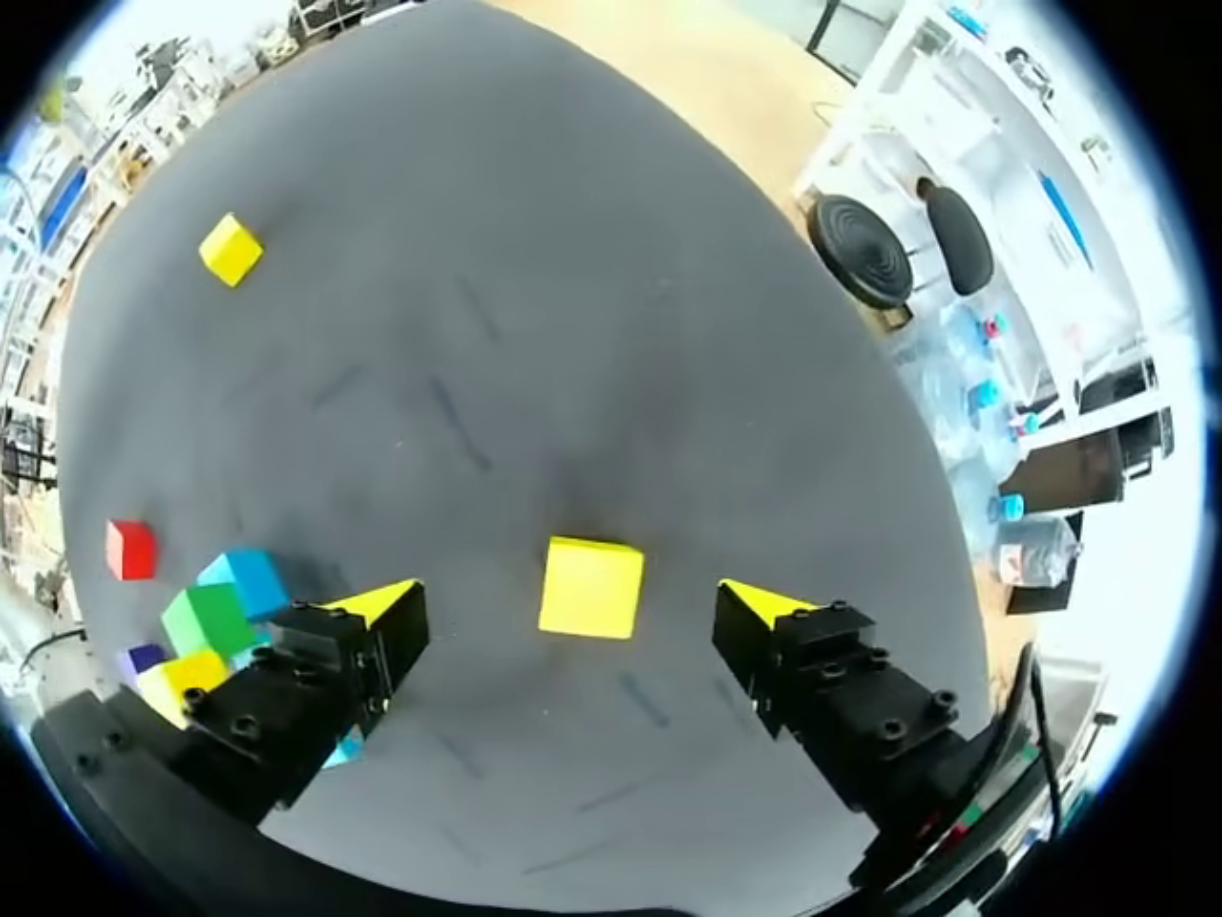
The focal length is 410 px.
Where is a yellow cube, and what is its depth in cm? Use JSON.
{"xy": [592, 581], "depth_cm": 12.6}
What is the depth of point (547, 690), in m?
0.145
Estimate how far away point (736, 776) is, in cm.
14.0
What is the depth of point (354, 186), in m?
0.182
